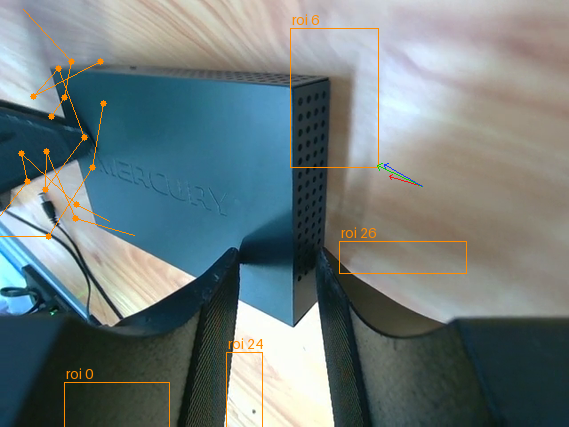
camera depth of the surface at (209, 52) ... 14.8 centimetres
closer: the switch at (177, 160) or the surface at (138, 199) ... The switch at (177, 160)
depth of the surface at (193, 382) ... 6.9 centimetres
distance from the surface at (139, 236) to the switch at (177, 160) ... 7.1 centimetres
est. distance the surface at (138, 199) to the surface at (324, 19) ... 12.6 centimetres
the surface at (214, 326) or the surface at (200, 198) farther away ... The surface at (200, 198)
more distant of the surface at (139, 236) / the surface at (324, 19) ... The surface at (139, 236)
